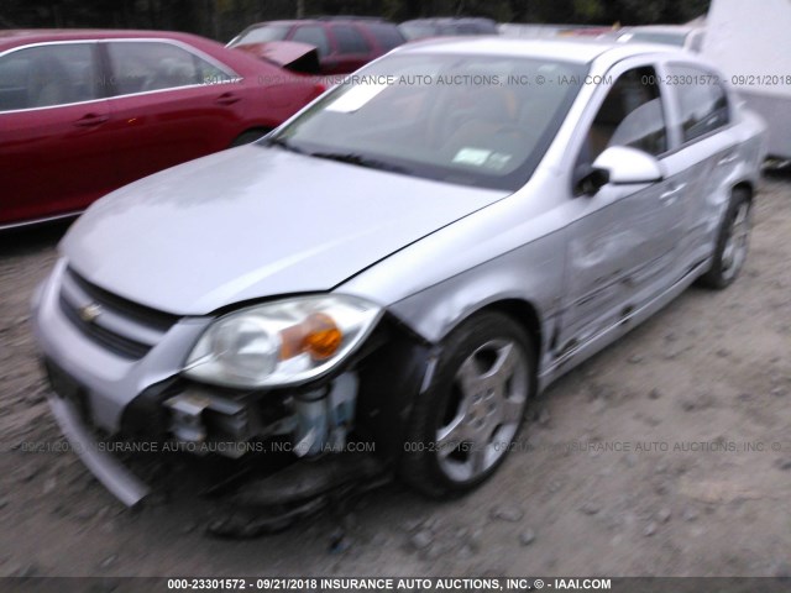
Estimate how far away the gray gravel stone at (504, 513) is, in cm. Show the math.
Edge pixels: (490, 511), (522, 516)
Actual size ≈ 12.1 cm
Apparent size = √((522 - 490)² + (516 - 511)²) = 32 px
Focal length ≈ 740 px
Depth = focal length · actual size / apparent size = 740 · 12.1 / 32 = 279.8 cm
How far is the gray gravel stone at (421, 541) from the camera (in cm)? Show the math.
Edge pixels: (412, 546), (431, 533)
Actual size ≈ 8.1 cm
Apparent size = √((431 - 412)² + (546 - 533)²) = 23 px
Depth = focal length · actual size / apparent size = 740 · 8.1 / 23 = 260.6 cm
